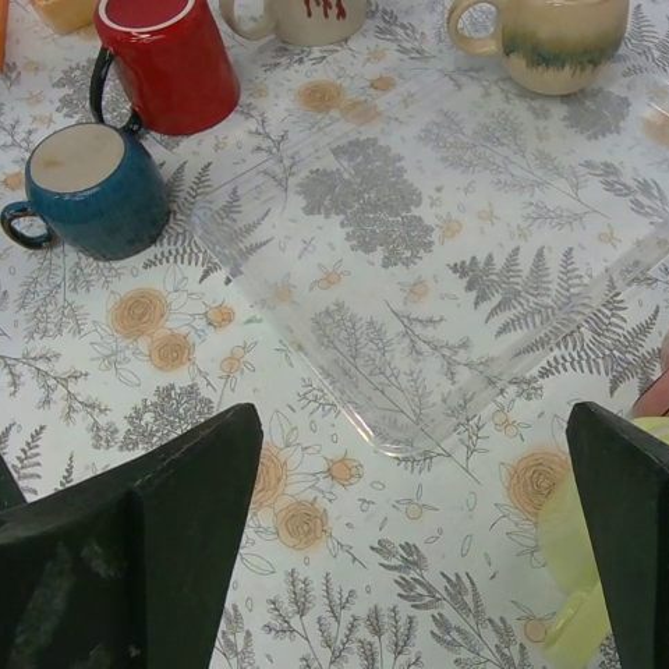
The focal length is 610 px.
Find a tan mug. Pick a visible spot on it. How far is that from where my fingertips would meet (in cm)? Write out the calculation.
Where the fingertips would meet: at (413, 415), depth ~ 14.9 cm
Tan mug: at (556, 38), depth ~ 43.5 cm
Ahead = object depth - fingertip depth = 43.5 - 14.9 = 28.6 cm
Right of the fingertips ~ 10.2 cm
Down from the fingertips ~ -23.8 cm
Total distance = sqrt(ahead**2 + right**2 + down**2) = sqrt(28.6**2 + 10.2**2 + (-23.8)**2) = 38.6 cm
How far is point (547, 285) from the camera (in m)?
0.416
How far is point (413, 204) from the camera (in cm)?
45.1
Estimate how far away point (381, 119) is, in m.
0.495
